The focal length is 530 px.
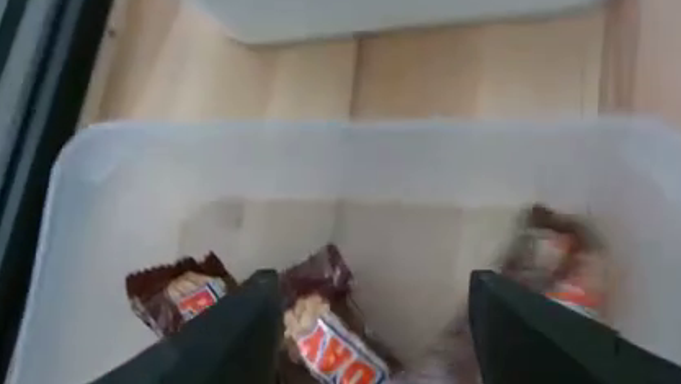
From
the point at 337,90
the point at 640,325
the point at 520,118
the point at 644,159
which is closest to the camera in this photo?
the point at 644,159

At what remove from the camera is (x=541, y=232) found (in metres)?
0.172

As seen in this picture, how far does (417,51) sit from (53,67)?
168 mm

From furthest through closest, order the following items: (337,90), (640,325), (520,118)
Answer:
1. (337,90)
2. (520,118)
3. (640,325)

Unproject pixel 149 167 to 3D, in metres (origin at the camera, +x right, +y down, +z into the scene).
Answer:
(-0.067, -0.009, 0.185)

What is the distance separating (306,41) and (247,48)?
0.097 feet

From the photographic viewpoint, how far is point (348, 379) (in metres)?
0.168

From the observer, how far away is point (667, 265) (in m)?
0.182

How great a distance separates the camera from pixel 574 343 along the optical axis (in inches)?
2.87

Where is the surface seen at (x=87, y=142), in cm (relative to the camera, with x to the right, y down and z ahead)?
(-8.2, -1.6, 16.8)

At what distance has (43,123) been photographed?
9.37 inches

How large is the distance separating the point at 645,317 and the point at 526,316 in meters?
0.125

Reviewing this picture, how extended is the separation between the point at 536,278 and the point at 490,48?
0.326 feet

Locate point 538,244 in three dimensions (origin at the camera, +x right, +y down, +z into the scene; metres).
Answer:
(0.063, 0.017, 0.169)

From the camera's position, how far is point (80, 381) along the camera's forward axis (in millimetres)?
178

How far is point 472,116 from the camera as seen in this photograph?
0.211 meters

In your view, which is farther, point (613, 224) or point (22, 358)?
point (613, 224)

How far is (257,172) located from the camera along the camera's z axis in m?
0.185

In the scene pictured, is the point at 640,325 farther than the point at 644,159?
Yes

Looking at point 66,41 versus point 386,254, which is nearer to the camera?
point 386,254

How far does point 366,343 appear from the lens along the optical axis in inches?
6.90

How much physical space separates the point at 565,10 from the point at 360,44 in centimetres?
8.3

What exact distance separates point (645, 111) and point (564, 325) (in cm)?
15.0
